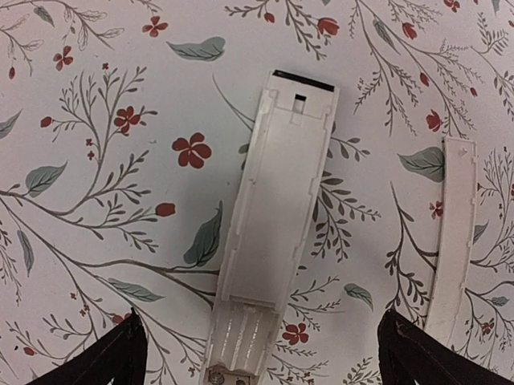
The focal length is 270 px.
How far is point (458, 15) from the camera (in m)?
0.127
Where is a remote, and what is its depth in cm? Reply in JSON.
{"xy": [278, 216], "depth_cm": 9.9}
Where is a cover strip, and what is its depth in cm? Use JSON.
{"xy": [454, 232], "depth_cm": 13.1}
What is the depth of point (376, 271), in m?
0.129
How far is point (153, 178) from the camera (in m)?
0.118
